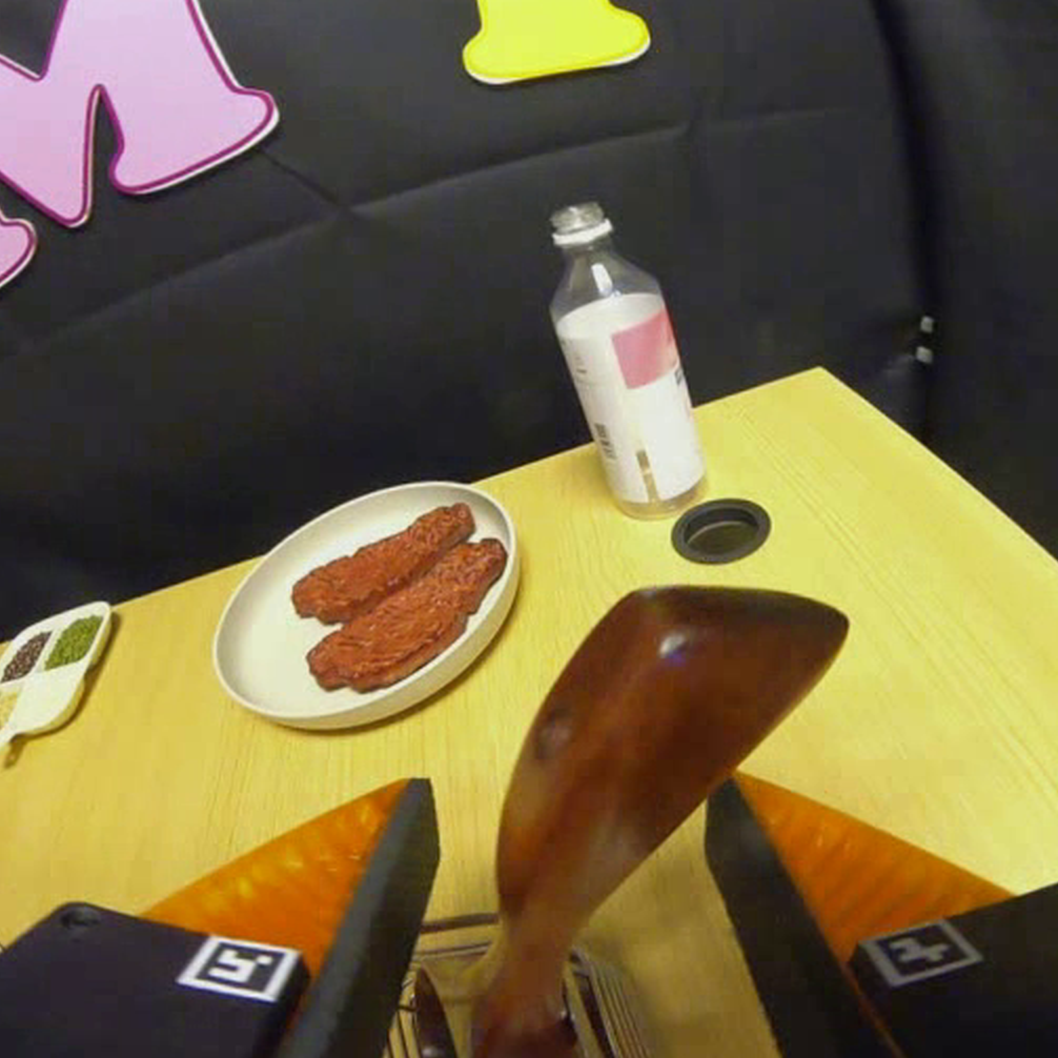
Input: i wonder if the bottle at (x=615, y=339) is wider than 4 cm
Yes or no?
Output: Yes.
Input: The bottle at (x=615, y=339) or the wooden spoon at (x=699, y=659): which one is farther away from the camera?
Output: The bottle.
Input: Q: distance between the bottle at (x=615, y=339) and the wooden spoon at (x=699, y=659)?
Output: Roughly 277 mm.
